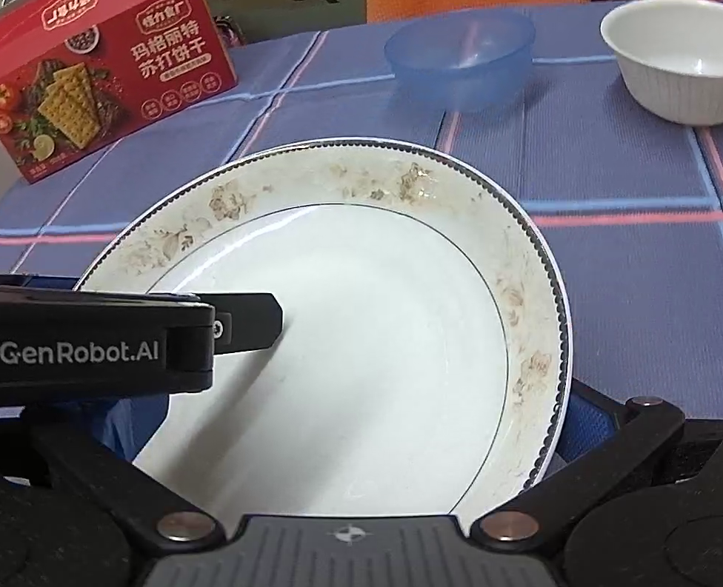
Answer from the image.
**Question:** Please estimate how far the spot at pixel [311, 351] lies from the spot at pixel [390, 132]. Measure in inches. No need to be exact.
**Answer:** about 8 inches

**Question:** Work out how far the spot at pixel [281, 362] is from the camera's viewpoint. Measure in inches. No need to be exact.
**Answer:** about 6 inches

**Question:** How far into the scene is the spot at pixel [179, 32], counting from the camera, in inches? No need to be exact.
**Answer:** about 16 inches

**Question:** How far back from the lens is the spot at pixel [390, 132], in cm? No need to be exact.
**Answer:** about 33 centimetres

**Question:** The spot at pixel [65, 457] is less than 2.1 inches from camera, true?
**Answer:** no

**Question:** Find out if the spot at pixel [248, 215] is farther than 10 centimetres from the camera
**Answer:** yes

